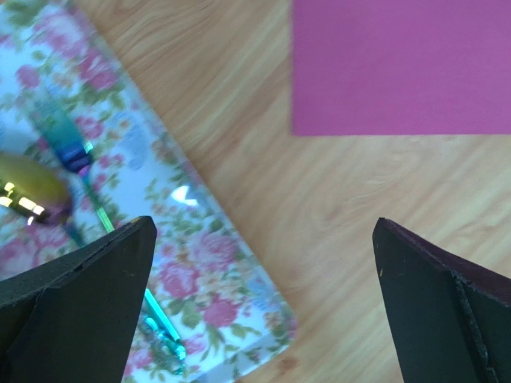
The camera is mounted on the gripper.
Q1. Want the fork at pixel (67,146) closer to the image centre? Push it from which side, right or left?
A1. left

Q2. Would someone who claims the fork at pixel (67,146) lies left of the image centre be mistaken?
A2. no

